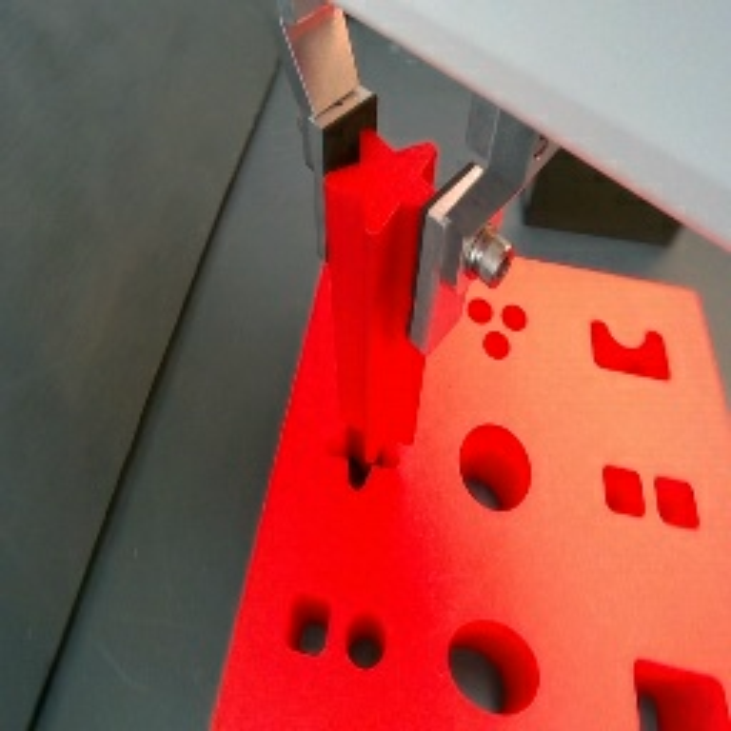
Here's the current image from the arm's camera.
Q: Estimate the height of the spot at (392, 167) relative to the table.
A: around 17 centimeters
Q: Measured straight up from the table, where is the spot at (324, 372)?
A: around 5 centimeters
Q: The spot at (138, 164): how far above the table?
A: around 6 centimeters
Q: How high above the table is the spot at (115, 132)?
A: around 7 centimeters
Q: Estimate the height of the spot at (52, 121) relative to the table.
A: around 9 centimeters
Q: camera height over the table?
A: around 25 centimeters
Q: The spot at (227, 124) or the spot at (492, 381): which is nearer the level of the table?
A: the spot at (227, 124)
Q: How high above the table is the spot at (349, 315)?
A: around 15 centimeters
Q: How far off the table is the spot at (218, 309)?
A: around 0 centimeters
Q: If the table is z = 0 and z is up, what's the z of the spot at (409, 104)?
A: around 0 centimeters
